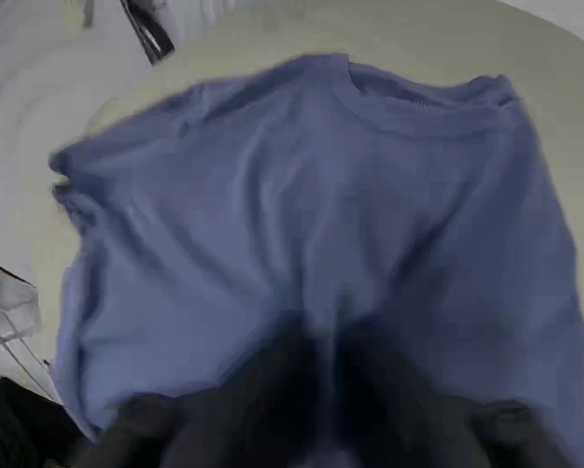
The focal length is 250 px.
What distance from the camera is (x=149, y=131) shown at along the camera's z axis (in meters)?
0.210

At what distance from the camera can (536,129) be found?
11.7cm

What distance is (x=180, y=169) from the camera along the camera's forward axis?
0.180 m

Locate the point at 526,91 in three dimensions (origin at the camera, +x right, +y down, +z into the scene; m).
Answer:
(0.215, -0.131, 0.134)

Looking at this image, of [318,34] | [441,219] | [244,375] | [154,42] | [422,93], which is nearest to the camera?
[244,375]

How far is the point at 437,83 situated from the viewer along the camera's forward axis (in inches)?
6.23

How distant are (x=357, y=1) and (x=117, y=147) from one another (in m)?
0.446

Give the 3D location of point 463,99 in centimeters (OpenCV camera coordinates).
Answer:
(13.1, -10.4, 14.3)

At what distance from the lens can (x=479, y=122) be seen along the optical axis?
135 millimetres

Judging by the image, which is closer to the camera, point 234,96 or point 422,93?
point 422,93

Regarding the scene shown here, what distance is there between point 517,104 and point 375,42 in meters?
0.165

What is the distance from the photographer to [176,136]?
7.65 inches

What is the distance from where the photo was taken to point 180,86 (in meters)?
0.254

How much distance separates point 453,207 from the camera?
0.129 m

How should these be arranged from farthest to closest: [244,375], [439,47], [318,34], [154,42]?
[154,42]
[318,34]
[439,47]
[244,375]

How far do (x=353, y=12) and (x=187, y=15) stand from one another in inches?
16.27

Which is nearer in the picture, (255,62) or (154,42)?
(255,62)

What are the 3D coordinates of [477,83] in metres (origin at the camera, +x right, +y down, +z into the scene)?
(0.153, -0.126, 0.144)

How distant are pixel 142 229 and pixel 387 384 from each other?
184mm

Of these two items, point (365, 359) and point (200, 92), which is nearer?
point (365, 359)

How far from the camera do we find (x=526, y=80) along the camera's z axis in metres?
0.140

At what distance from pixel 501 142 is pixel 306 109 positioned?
149mm

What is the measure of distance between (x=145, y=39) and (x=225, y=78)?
0.429m
